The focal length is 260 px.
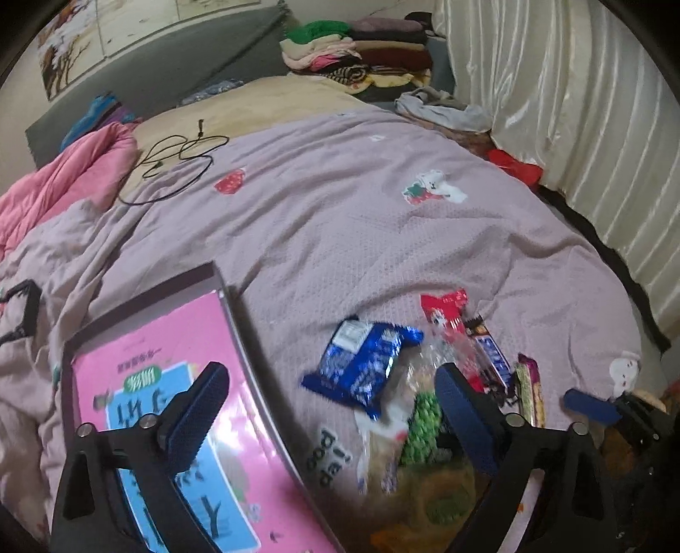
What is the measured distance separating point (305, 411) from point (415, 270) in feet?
0.481

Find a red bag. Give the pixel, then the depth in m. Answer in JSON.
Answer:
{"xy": [514, 166], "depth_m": 0.951}

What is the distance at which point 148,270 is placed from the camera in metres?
0.246

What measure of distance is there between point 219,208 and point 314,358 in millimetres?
241

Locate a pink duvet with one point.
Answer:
(60,179)

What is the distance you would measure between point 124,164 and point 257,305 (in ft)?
2.272

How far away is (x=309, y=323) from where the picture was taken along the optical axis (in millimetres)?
211

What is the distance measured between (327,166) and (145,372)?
0.341 meters

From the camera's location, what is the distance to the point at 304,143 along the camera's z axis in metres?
0.419

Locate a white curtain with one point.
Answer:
(574, 106)

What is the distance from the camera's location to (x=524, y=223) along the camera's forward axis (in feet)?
0.810

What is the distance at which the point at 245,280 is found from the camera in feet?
0.784

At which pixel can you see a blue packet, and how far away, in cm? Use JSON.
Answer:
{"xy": [366, 370], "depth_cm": 16.0}

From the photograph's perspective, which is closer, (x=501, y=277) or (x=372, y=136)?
(x=501, y=277)

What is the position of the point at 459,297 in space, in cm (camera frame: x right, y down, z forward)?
(9.8, 0.6, 18.8)

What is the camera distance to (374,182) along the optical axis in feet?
1.053

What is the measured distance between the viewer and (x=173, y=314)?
8.53 inches

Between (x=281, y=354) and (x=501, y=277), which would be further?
(x=501, y=277)

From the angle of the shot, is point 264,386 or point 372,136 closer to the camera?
point 264,386

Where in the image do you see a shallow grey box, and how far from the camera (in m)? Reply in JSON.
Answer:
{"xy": [201, 326], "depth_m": 0.210}

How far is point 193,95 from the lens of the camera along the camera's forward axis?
1126mm

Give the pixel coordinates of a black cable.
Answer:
(182, 155)

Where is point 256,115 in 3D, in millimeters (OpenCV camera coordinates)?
(-225, -511, 620)
